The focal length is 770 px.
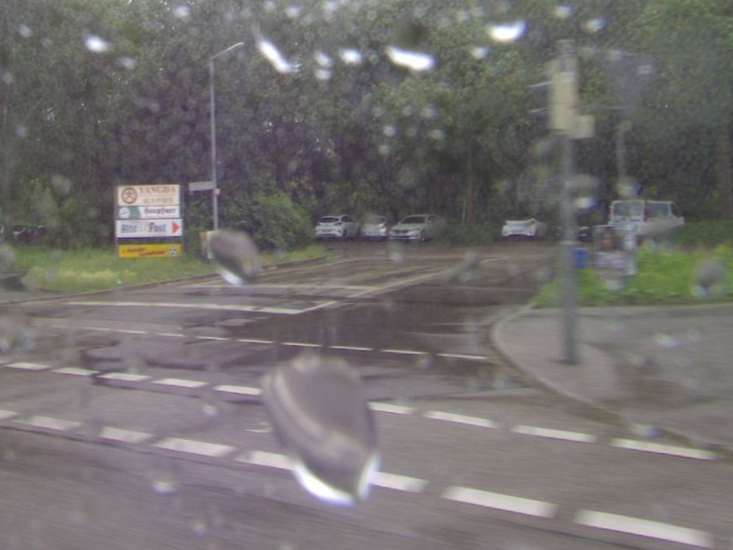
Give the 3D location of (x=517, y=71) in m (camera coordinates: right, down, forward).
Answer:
(6.99, -9.31, 38.19)

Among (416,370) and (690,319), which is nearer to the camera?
(416,370)

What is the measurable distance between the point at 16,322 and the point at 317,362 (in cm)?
613

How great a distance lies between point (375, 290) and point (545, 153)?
1256 inches

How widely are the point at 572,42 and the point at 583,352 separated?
3280mm

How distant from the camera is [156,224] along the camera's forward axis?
976 inches

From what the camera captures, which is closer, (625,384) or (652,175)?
(625,384)

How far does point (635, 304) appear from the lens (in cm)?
1389

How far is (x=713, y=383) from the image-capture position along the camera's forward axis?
814 centimetres

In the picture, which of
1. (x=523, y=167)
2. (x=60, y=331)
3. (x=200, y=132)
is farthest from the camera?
(x=523, y=167)

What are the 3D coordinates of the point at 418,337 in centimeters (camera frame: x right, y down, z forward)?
(66, 81, 1107)

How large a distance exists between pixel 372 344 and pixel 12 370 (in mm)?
4524

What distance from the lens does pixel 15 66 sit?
105 ft

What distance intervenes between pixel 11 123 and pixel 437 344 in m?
39.1

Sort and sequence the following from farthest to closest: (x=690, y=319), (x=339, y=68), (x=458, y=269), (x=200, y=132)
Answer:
(x=339, y=68)
(x=200, y=132)
(x=458, y=269)
(x=690, y=319)

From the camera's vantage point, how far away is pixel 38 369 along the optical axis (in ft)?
26.4

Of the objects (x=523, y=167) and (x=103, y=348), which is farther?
(x=523, y=167)

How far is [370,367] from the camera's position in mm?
8497

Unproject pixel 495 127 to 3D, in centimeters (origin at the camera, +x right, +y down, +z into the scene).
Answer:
(587, -664, 3749)

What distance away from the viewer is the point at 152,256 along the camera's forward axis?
2495cm

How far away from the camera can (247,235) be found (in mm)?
30954

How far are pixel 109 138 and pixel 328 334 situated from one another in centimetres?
2475

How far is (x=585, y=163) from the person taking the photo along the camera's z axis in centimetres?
5573
